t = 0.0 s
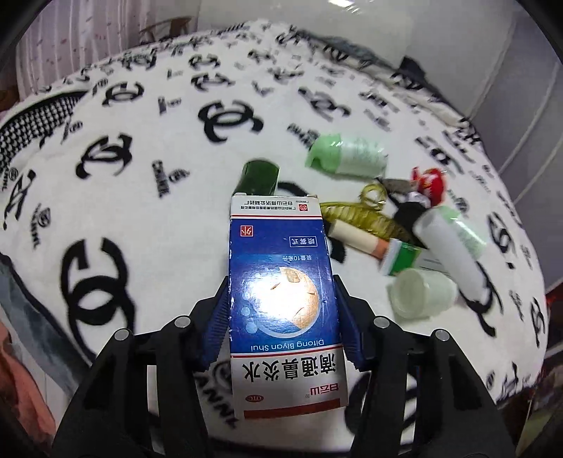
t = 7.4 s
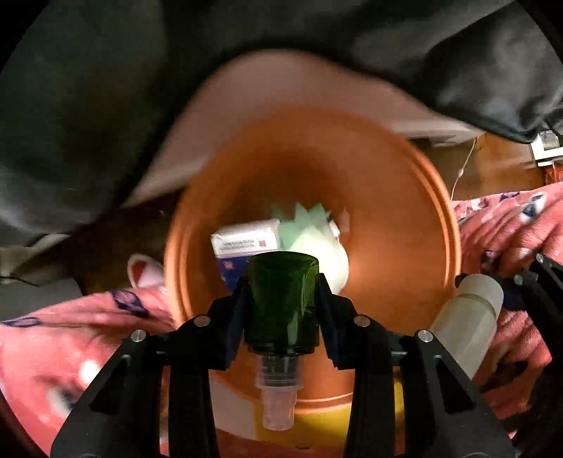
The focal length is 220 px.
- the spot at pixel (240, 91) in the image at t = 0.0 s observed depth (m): 0.343
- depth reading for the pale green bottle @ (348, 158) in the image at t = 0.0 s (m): 0.225
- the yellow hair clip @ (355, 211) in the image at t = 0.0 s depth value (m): 0.196
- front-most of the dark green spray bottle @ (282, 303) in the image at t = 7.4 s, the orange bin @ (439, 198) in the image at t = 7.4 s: dark green spray bottle
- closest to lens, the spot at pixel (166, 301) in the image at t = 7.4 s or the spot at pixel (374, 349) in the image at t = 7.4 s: spot at pixel (374, 349) in the image at t = 7.4 s
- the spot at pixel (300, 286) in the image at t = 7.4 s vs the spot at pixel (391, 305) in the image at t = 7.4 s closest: spot at pixel (300, 286) in the image at t = 7.4 s
